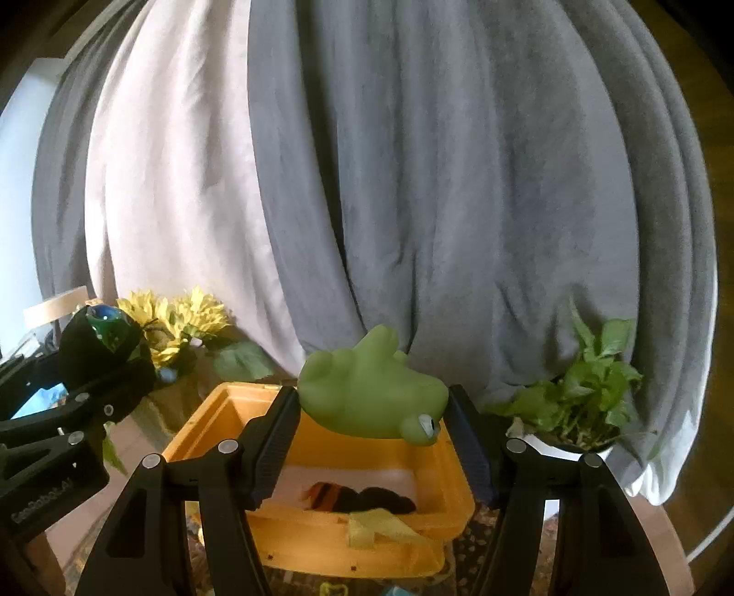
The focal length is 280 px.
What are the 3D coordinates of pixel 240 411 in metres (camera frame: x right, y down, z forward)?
(-0.183, 0.137, 0.352)

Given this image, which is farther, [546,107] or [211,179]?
[211,179]

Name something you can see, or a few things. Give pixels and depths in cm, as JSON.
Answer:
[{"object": "green frog toy", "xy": [367, 390], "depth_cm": 10.2}, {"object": "yellow-green ribbon", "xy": [380, 527], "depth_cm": 16.3}, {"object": "orange-and-black striped plush", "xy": [362, 497], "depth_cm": 27.2}, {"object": "potted green plant", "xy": [583, 385], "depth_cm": 20.8}]

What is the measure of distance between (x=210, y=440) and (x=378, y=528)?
23.0 centimetres

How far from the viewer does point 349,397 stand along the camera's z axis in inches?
4.00

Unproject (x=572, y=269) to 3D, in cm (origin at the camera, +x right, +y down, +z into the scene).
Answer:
(24.4, -5.5, 27.6)

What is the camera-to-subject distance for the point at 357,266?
1.177 feet

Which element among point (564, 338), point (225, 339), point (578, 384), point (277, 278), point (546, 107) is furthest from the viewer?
point (277, 278)

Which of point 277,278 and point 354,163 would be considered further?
point 277,278

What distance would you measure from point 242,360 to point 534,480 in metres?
0.395

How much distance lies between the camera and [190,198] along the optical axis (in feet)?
1.121

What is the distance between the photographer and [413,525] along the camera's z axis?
167 millimetres

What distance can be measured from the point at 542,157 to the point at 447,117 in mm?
135

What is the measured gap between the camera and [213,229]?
0.363m

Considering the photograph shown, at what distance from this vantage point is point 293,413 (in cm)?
9.9

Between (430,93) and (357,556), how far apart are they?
0.549m

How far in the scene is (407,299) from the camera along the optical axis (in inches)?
15.03

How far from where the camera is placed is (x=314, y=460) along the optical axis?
373mm
